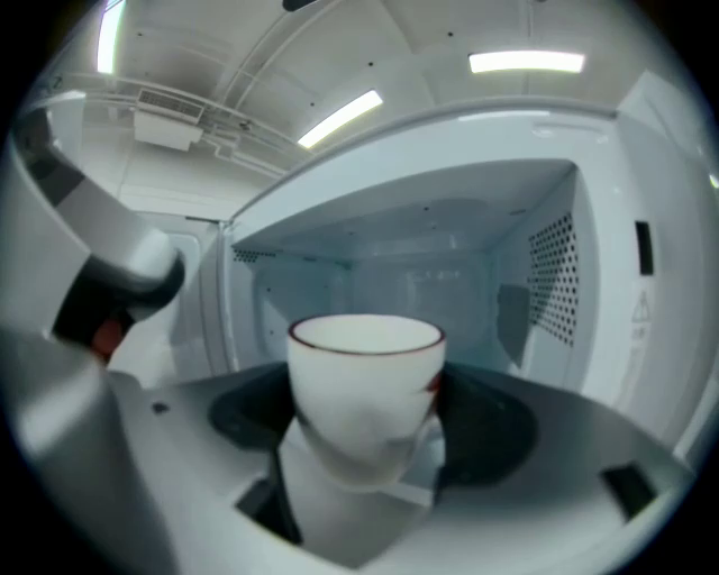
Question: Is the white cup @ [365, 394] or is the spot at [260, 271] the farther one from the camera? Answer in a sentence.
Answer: Of the two, the white cup @ [365, 394] and the spot at [260, 271], the farther is the spot at [260, 271].

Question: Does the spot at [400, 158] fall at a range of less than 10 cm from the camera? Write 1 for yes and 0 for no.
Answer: 1

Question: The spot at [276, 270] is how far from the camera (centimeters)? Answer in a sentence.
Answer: The z-distance from the camera to the spot at [276, 270] is 22.9 cm.

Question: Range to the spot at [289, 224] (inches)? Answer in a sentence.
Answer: From where the picture was taken, the spot at [289, 224] is about 4.7 in away.

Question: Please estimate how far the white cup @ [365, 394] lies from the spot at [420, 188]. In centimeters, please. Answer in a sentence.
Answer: The vector from the white cup @ [365, 394] to the spot at [420, 188] has a length of 9.2 cm.

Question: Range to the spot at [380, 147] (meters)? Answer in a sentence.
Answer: The spot at [380, 147] appears at a camera distance of 0.070 m.

